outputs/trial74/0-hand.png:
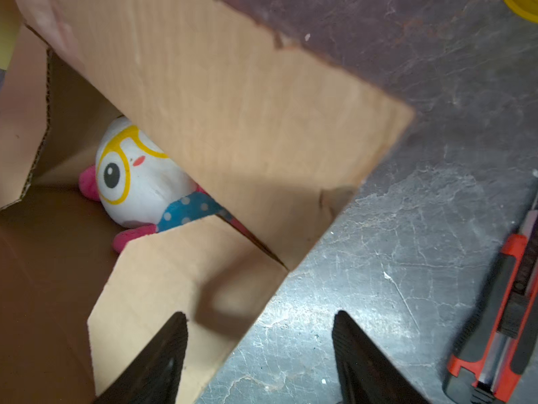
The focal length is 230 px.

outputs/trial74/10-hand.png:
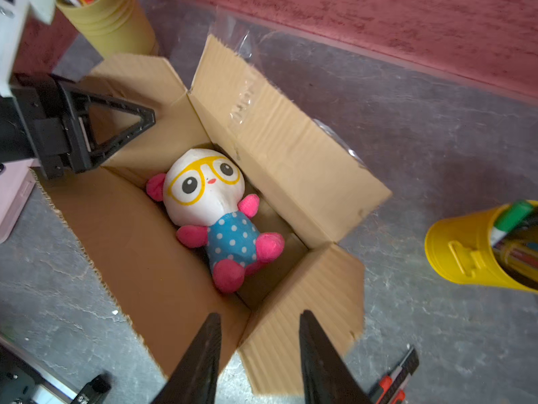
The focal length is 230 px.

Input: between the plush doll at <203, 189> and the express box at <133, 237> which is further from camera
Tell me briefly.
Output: Probably the plush doll.
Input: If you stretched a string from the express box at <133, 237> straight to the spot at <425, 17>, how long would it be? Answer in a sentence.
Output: The distance is about 0.541 meters.
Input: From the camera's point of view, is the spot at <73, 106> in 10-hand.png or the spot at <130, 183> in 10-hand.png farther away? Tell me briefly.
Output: Probably the spot at <130, 183> in 10-hand.png.
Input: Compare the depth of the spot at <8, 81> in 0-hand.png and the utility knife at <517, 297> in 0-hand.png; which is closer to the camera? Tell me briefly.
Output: Closer: the spot at <8, 81> in 0-hand.png
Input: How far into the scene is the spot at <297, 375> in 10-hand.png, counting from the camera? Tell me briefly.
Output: Close to 0.168 meters.
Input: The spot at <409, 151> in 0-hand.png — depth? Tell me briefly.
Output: 0.222 meters.
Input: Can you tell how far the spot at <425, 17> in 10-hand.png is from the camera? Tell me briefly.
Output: Roughly 0.390 meters.
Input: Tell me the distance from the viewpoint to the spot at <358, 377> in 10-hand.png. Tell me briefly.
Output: Approximately 0.337 meters.
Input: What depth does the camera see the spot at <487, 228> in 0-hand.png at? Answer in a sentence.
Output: The spot at <487, 228> in 0-hand.png sits about 0.206 meters away.
